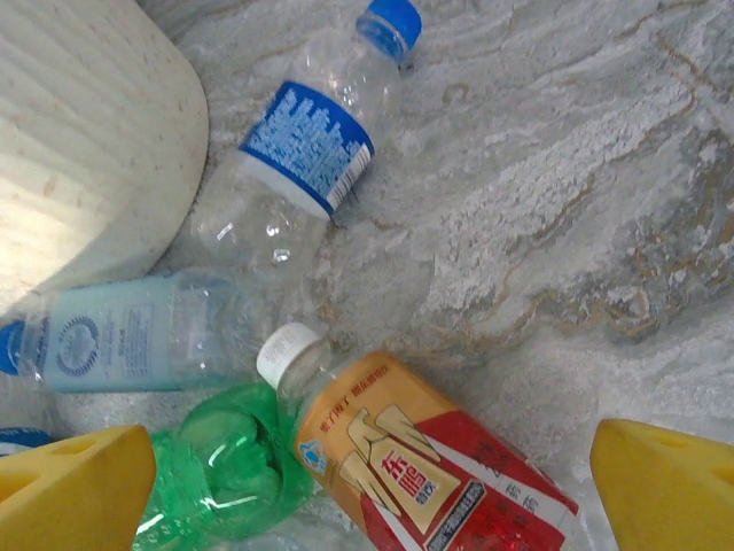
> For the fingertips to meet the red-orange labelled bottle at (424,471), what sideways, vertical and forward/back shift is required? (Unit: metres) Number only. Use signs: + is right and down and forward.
+0.018, +0.048, +0.036
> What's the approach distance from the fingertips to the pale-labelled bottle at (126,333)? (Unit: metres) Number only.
0.103
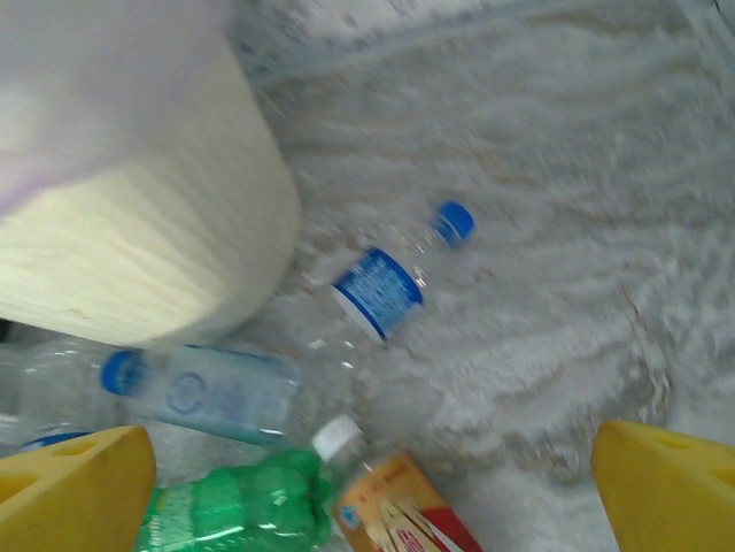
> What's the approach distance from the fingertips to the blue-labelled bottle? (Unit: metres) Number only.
0.198
